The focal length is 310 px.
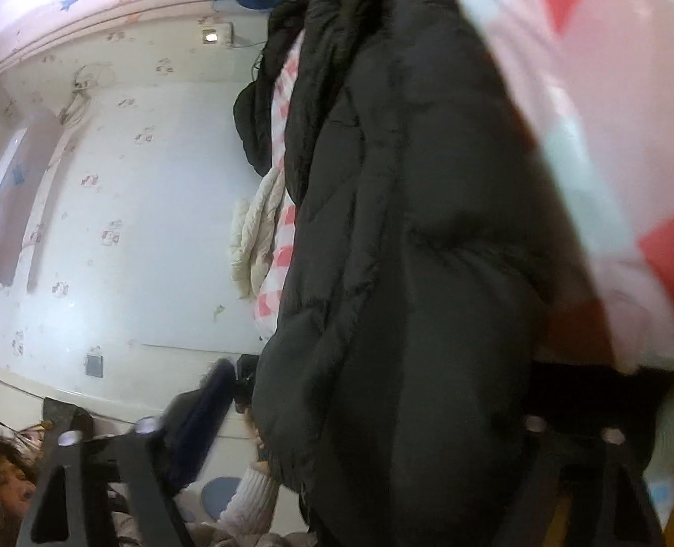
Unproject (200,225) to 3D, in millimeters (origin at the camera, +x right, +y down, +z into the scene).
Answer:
(-559, -200, 1162)

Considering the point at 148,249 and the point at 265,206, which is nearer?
the point at 265,206

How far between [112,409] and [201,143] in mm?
1241

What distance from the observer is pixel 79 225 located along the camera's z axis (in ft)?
3.414

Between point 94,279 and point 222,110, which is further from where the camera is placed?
point 222,110

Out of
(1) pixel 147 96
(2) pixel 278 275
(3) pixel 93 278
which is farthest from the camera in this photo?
(1) pixel 147 96

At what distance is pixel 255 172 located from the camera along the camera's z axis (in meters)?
1.270

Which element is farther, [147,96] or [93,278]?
[147,96]

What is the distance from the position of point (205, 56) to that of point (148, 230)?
97.6 centimetres

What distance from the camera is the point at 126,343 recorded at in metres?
0.969

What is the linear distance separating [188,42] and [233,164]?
0.771m

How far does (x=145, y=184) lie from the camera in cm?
116.3

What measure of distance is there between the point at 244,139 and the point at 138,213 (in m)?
0.565

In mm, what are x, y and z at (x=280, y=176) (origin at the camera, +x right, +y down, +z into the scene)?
(-167, -287, 863)

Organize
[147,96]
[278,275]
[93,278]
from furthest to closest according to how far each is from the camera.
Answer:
[147,96]
[93,278]
[278,275]

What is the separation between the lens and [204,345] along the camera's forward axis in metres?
1.038

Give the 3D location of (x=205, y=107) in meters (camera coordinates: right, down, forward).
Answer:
(-0.695, -0.878, 1.340)

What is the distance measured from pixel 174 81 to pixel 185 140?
1.665 feet

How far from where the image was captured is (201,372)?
100.8cm

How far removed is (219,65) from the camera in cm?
128.7

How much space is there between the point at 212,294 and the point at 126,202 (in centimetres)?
62.6

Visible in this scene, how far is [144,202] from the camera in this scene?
1.139m

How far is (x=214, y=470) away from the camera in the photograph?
91.5 centimetres
